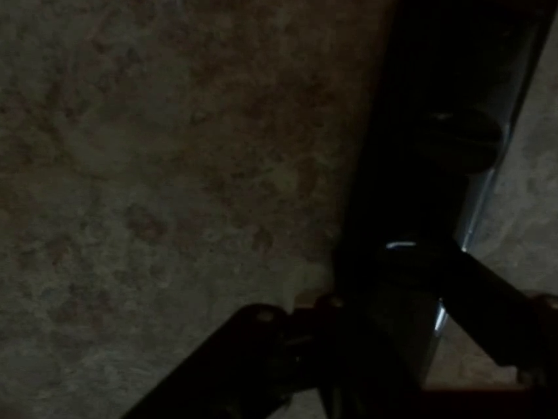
The distance between the camera and the black bar at (440, 148) comes out to 15 cm.
Going straight from pixel (297, 81) to pixel (312, 213) covers 5 cm.
Between pixel (294, 402) and pixel (312, 213), the one that comes first in depth is pixel (312, 213).
With pixel (328, 297) set to zero depth, pixel (106, 37) sits at 2 cm.
Pixel (297, 81) lies at roughly 16 cm from the camera.
The camera is separated from pixel (248, 135) by 16 cm.
Seen from the camera, pixel (234, 171) lies at a depth of 17 cm.
